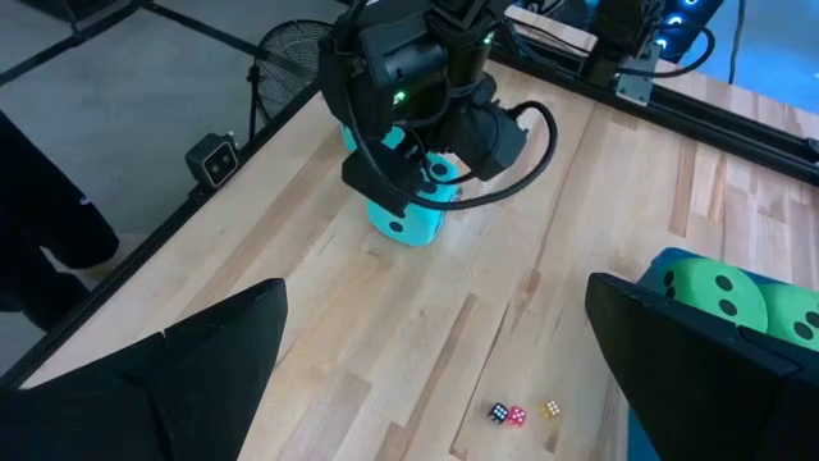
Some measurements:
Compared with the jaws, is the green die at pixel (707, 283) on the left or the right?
Right.

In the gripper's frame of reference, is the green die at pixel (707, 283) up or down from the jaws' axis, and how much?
Down by 13.5 cm.

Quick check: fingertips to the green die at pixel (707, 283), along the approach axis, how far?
About 25.9 cm.

